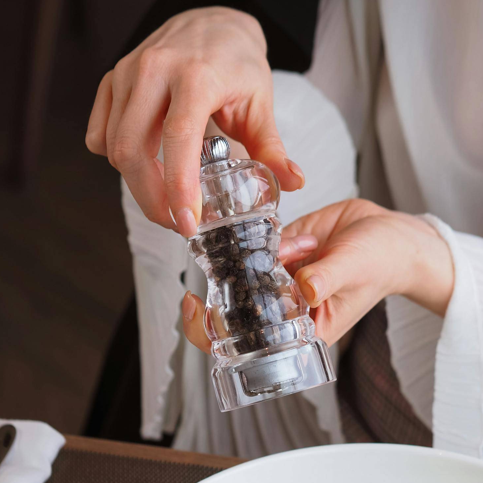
point x=6, y=481 observed depth (meters) = 0.684
camera-to-clear acrylic pepper grinder near x=251, y=287 distance (meters) = 0.598
dist the clear acrylic pepper grinder near x=251, y=287 to point x=473, y=387 (meters) = 0.262
point x=473, y=387 range from camera (meters) = 0.816
camera proximity point x=256, y=323 vs point x=425, y=331 = point x=256, y=323
point-to-point distance point x=256, y=323–point x=6, y=481 (meters) = 0.189
